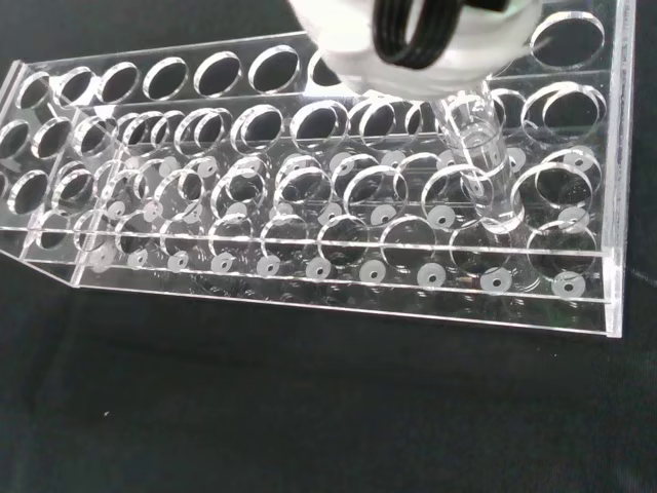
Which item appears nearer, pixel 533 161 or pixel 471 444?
pixel 471 444

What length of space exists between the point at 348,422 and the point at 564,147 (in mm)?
129

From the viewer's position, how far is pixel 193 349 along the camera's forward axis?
269mm

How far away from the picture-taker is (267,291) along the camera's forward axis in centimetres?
26.5

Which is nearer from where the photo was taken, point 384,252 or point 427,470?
point 427,470

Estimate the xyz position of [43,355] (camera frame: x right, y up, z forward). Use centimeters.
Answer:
(-13.7, -5.2, 30.1)

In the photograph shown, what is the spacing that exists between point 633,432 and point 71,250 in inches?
9.59

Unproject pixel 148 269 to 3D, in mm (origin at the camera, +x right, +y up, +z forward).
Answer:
(-86, -10, 295)

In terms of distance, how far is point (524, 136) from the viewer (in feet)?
0.79

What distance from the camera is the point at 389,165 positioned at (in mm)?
259

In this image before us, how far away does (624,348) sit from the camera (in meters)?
0.20

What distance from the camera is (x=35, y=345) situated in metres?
0.31

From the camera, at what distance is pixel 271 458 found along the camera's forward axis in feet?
0.77

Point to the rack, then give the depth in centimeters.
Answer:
[309, 253], 26.3 centimeters

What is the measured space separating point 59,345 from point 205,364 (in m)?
0.08

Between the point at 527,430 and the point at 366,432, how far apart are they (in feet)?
0.18

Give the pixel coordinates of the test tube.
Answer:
[478,155]

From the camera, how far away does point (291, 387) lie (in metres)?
0.24

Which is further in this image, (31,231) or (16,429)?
(16,429)
